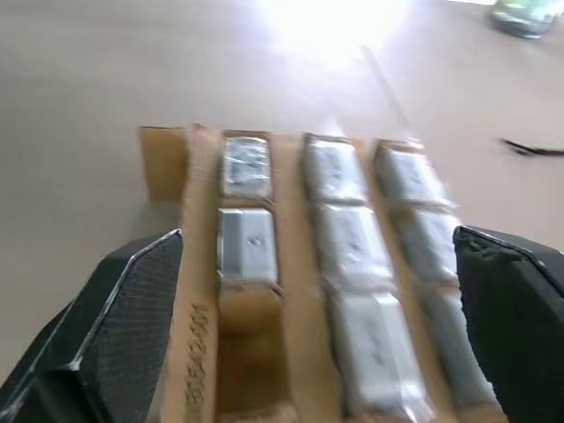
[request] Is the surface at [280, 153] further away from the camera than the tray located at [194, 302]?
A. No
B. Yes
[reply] B
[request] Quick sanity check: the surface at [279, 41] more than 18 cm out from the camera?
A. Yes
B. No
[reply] A
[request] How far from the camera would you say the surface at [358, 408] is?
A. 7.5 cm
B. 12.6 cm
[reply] B
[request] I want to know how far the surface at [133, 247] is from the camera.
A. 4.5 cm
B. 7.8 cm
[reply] B
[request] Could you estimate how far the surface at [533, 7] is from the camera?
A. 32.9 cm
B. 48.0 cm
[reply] B
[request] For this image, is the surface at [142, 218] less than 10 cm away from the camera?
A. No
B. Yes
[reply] A
